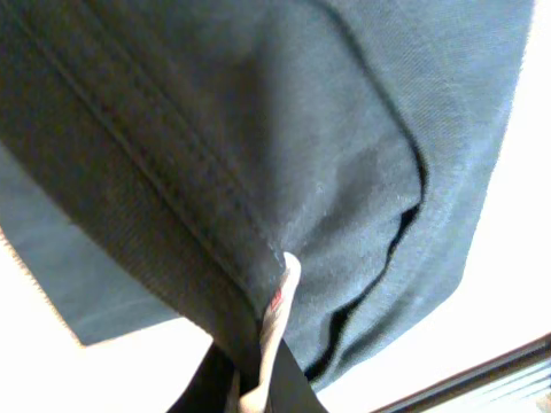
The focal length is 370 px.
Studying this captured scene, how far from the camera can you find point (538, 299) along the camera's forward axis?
311 mm

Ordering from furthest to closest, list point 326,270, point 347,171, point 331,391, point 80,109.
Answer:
point 331,391
point 326,270
point 347,171
point 80,109

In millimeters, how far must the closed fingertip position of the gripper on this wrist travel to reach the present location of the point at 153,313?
117

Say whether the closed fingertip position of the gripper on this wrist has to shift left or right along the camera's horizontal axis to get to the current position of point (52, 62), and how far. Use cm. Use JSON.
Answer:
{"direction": "left", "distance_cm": 6.5}

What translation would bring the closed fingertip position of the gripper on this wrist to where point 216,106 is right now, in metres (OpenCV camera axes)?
(-0.015, -0.071, 0.041)

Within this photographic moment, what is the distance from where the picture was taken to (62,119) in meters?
0.12

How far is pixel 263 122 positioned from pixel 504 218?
192mm

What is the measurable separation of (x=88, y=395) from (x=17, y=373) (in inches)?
1.90

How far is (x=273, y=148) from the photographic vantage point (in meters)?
0.14

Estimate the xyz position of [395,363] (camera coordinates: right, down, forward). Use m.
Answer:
(0.098, 0.129, 0.311)

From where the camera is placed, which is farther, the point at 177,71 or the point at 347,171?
the point at 347,171

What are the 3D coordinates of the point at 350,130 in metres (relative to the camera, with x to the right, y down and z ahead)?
(0.030, -0.031, 0.155)

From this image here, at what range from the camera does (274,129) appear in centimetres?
14.2

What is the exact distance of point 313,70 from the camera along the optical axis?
0.445 feet

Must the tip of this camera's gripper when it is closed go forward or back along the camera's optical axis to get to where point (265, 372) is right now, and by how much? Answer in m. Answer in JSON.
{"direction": "back", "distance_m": 0.028}

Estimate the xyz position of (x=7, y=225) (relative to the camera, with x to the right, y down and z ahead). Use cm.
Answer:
(-11.1, 0.8, 14.7)

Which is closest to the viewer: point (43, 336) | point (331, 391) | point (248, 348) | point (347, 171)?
point (248, 348)

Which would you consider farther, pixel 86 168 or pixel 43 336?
pixel 43 336

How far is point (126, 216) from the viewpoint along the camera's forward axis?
0.444ft

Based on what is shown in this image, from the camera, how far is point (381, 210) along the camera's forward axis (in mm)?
173

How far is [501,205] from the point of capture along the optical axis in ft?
0.80

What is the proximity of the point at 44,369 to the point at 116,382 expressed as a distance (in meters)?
0.05

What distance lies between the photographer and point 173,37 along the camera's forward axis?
0.12m

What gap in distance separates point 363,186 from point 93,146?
11.1 cm

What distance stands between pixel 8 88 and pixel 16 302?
124 mm

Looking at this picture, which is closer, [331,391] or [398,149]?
[398,149]

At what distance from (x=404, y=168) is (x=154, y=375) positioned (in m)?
0.21
